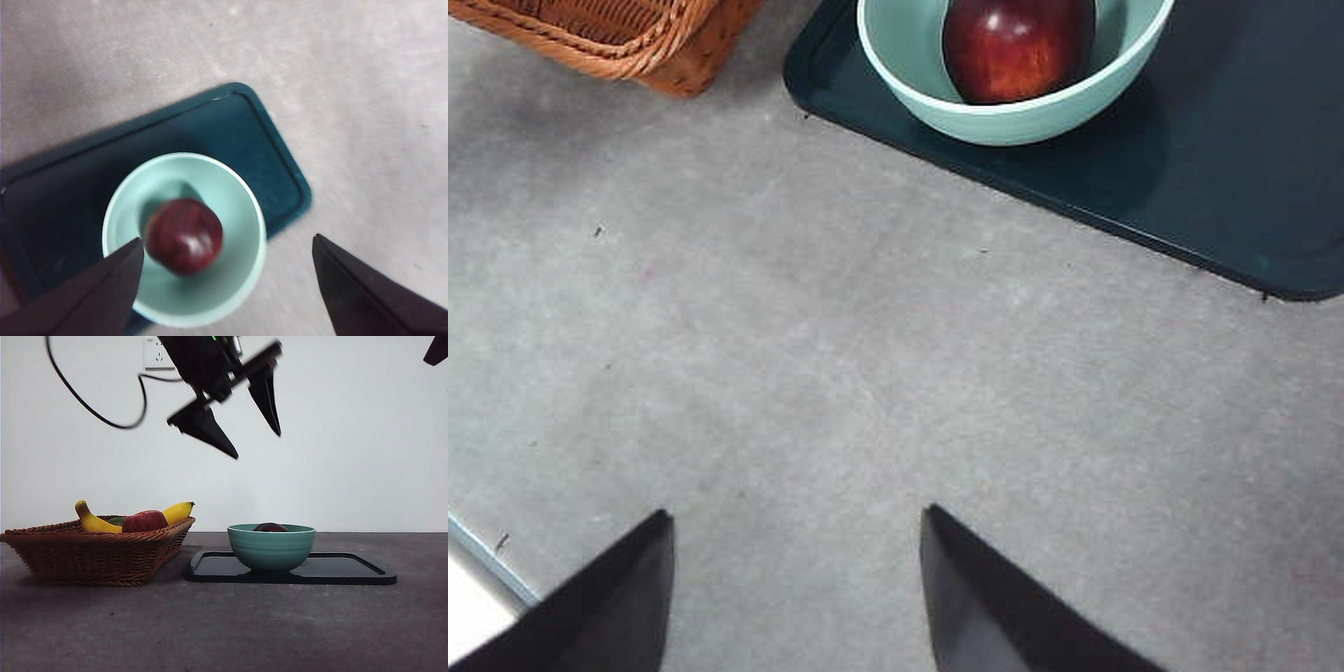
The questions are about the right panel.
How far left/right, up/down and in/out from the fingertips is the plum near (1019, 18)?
3.3 inches to the right, 3.0 inches up and 8.5 inches forward to get there.
